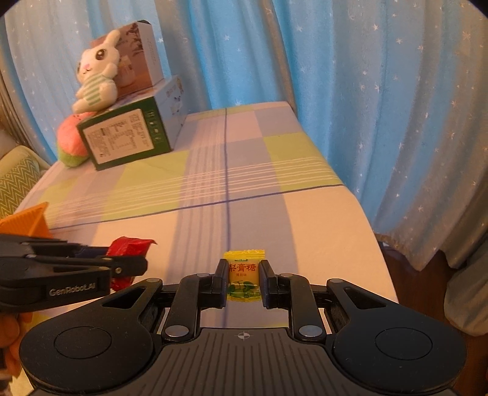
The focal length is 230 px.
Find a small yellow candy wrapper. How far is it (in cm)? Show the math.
Pixel: (244, 276)
Edge pixels: (244, 250), (244, 302)
Size in pixels = 302 - 250 = 52 px
True size: about 3.2 cm
Distance from the camera = focal length * true size / size in pixels = 230 * 3.2 / 52 = 14.2 cm
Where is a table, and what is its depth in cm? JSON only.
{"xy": [320, 219], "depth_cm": 26.9}
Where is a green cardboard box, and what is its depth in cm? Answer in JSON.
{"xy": [128, 139], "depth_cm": 41.5}
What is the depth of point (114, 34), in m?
0.335
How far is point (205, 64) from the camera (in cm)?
57.8
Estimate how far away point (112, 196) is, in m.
0.370
